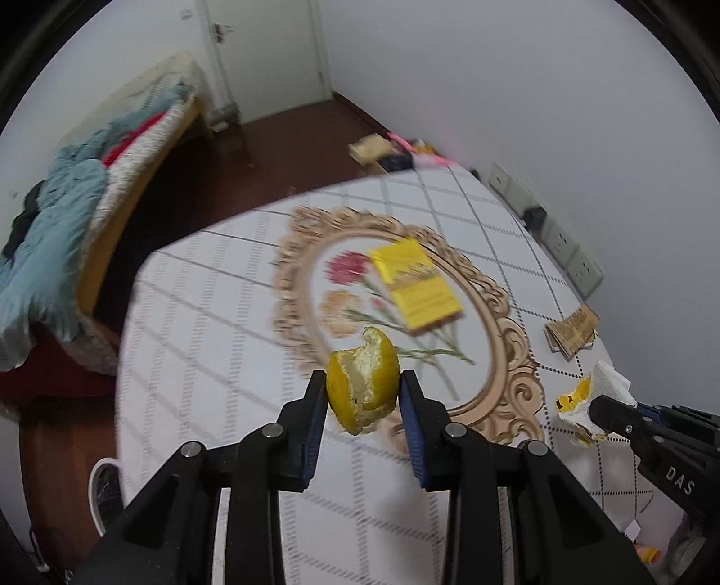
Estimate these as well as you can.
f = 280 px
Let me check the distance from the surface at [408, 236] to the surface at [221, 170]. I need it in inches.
61.7 inches
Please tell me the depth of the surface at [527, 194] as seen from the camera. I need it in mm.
574 millimetres
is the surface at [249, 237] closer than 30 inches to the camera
yes
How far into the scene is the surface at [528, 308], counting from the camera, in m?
0.249 metres
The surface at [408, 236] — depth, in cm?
31.1 centimetres
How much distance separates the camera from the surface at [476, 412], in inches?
8.0 inches
